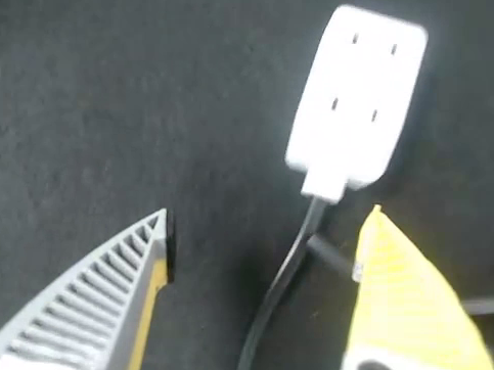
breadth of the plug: 1.2in
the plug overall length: 2.3in
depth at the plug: 5.3in
